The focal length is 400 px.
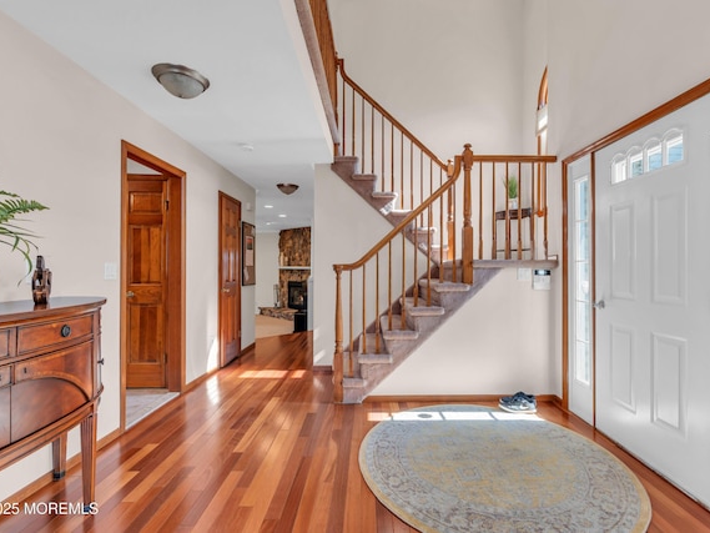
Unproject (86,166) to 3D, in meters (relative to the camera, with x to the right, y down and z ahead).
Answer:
(-1.65, -0.62, 2.53)

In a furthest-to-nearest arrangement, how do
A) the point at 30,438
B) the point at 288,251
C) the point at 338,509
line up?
the point at 288,251
the point at 338,509
the point at 30,438

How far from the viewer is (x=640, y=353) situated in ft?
7.71

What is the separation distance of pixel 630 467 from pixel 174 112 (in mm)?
3904

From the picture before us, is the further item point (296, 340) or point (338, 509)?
point (296, 340)

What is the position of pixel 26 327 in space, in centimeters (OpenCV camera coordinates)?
(-125, 23, 157)

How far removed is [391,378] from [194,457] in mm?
1667

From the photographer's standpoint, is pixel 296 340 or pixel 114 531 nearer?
pixel 114 531

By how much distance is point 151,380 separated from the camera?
3866 mm

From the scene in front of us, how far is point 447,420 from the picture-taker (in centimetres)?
302

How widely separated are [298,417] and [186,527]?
1.35 meters

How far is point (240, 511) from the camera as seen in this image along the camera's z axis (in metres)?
1.92

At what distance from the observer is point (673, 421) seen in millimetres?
2080

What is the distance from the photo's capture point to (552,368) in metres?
3.42

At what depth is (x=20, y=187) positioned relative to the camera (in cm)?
206

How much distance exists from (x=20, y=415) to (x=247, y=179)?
13.5 feet

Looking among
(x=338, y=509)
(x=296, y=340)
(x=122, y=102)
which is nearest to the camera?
(x=338, y=509)

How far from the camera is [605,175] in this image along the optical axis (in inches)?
105

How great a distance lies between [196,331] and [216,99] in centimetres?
231

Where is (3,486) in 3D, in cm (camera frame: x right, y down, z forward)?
(-168, 105, 197)

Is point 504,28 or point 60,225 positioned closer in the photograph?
point 60,225

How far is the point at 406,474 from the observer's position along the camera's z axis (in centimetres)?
220

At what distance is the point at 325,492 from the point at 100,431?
1617mm
